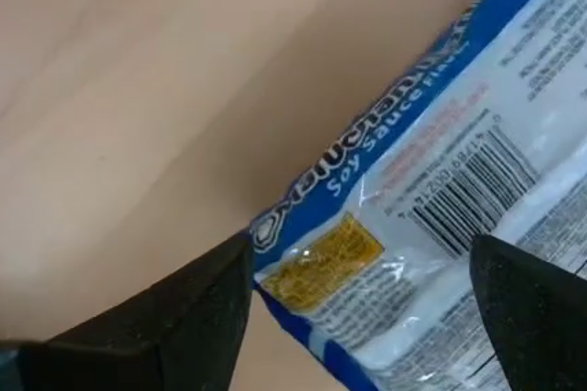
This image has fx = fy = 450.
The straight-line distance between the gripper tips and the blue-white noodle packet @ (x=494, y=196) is 3.8 cm.
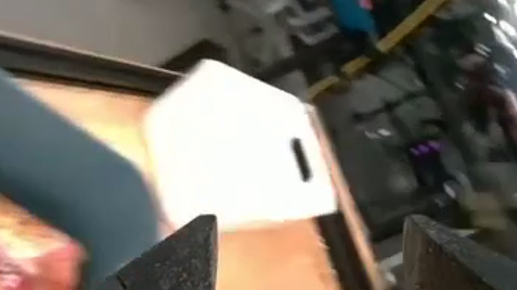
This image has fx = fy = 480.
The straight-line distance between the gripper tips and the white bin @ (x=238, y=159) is 27.6 cm.
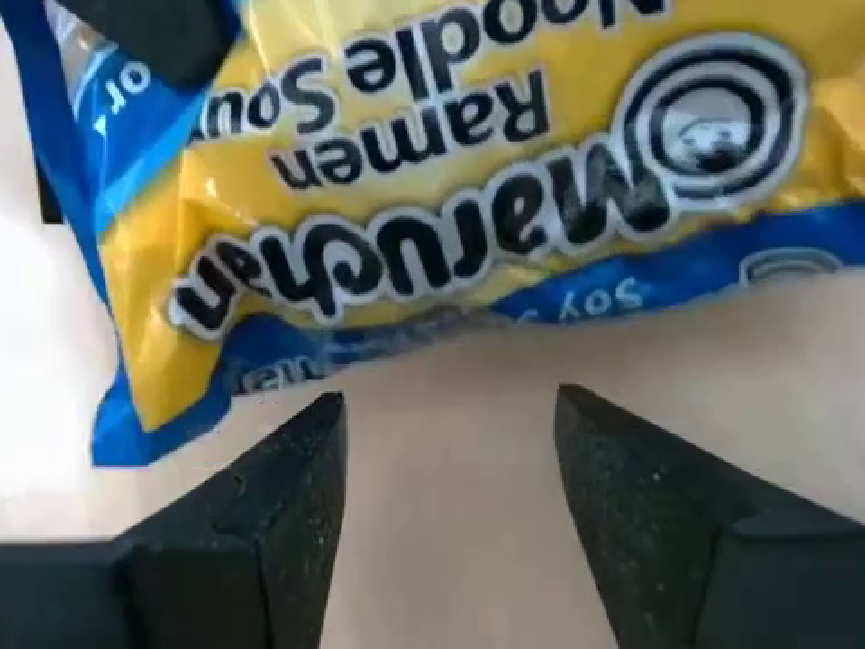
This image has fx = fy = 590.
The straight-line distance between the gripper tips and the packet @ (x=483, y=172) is 5.0 cm.
